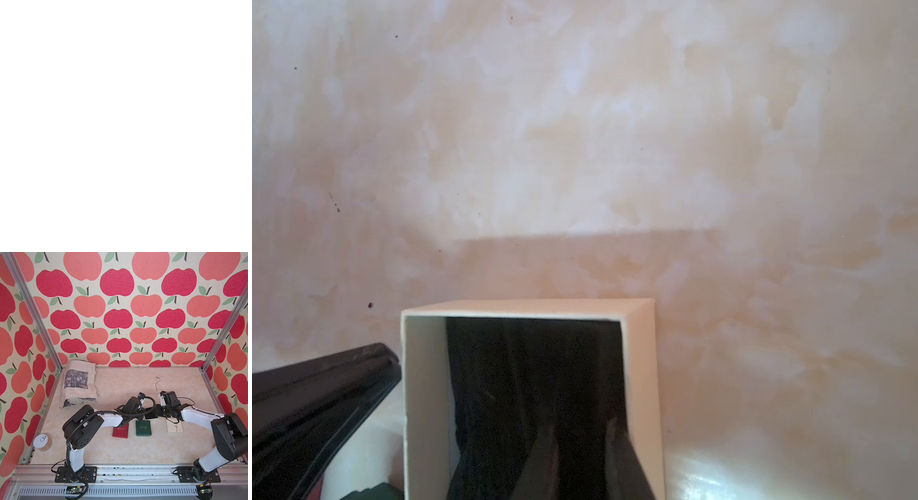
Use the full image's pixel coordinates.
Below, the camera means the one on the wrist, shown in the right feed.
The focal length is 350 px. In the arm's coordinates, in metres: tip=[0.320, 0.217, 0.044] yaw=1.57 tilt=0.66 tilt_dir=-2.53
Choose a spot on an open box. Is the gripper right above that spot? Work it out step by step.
Open box: at (426, 429)
Where the gripper would land: (602, 418)
Gap right in the picture ≈ -0.065 m
Gap up in the picture ≈ -0.011 m
Picture right, in the arm's axes = (cos(yaw), sin(yaw)) = (cos(1.57), sin(1.57)) = (0.001, 1.000)
Picture up, in the arm's axes = (-sin(yaw), cos(yaw)) = (-1.000, 0.001)
Move = gap right · picture right + gap up · picture up = -0.065 · (0.001, 1.000) + (-0.011) · (-1.000, 0.001) = (0.011, -0.065) m
Target = tip + move = (0.320, 0.217) + (0.011, -0.065) = (0.331, 0.152) m
Distance to move = √(0.011² + (-0.065)²) = 0.066 m
Lined up (within 0.02 m)? 0.066 ≥ 0.02, so no
